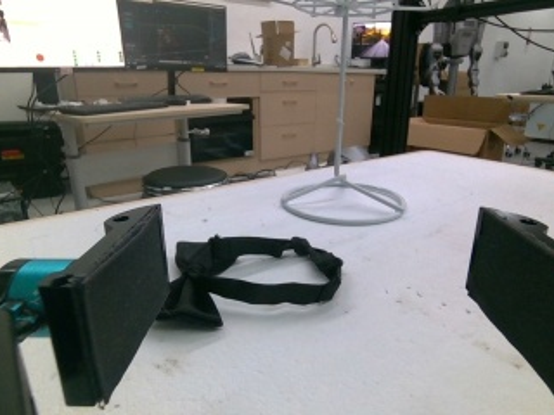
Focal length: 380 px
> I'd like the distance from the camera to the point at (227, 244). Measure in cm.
Around 28 centimeters
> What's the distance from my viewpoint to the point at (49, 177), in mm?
Around 2521 millimeters
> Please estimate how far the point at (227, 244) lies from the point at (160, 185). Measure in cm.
Around 110 centimeters
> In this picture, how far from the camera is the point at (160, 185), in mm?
Around 1305 millimeters
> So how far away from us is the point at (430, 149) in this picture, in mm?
Around 2108 millimeters
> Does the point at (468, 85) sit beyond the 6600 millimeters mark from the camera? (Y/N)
N
